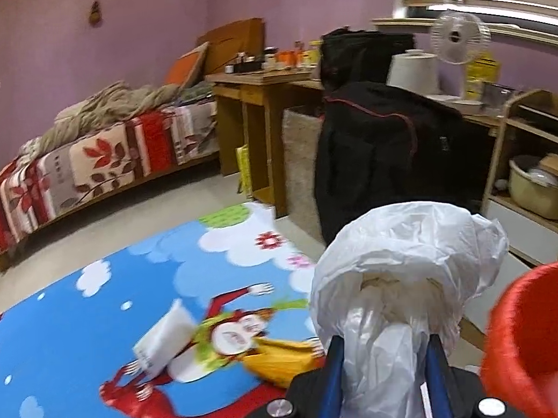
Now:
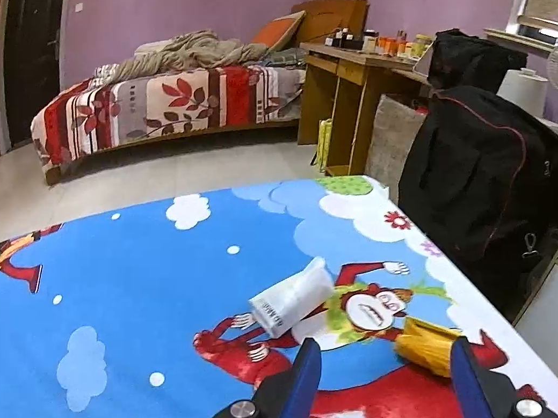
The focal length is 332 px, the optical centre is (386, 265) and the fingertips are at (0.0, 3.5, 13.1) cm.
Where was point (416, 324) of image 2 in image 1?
[261, 343]
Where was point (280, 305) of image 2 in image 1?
[149, 348]
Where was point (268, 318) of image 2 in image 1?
[143, 362]
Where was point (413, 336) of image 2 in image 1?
[258, 355]
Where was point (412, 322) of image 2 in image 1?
[257, 341]
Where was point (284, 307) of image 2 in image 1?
[152, 350]
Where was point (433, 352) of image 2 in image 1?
[274, 367]
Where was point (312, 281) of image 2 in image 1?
[172, 322]
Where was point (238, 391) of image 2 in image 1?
out of view
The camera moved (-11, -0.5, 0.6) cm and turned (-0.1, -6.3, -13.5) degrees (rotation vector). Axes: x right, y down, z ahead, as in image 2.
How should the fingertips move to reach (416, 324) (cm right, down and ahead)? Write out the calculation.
Same point in image 1: (261, 343)
Lens distortion: too large to triangulate
Depth by eye ≈ 26.0 cm
Right of the camera = (x − centre x) × depth ÷ focal length = (416 − 386) × 26.0 ÷ 332 = 2.3 cm
Down from the camera = (y − centre y) × depth ÷ focal length = (324 − 265) × 26.0 ÷ 332 = 4.6 cm
Offset = (right, down, depth) − fingertips = (2.3, 4.6, 26.0) − (0.0, 3.5, 13.1) = (2.3, 1.1, 12.9) cm
If I closed now, would that point be between the fingertips? no
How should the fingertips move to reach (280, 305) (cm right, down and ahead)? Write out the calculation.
Same point in image 1: (149, 348)
Lens distortion: too large to triangulate
Depth by eye ≈ 24.3 cm
Right of the camera ≈ -8.1 cm
Down from the camera ≈ 3.0 cm
Offset = (right, down, depth) − fingertips = (-8.1, 3.0, 24.3) − (0.0, 3.5, 13.1) = (-8.1, -0.5, 11.2) cm
If I closed now, would that point be between the fingertips? no
